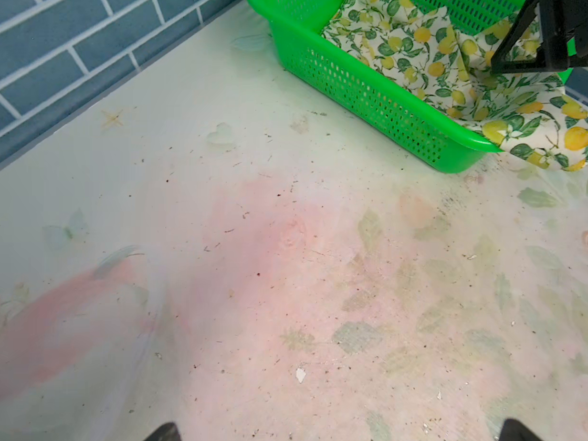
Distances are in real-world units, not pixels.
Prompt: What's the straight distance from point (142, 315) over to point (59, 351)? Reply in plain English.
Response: The segment joining point (142, 315) and point (59, 351) has a length of 2.9 inches.

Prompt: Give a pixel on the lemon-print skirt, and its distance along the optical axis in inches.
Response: (427, 50), 18.5 inches

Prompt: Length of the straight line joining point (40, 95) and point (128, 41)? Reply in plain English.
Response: Measured in 3D, the distance from point (40, 95) to point (128, 41) is 4.9 inches.

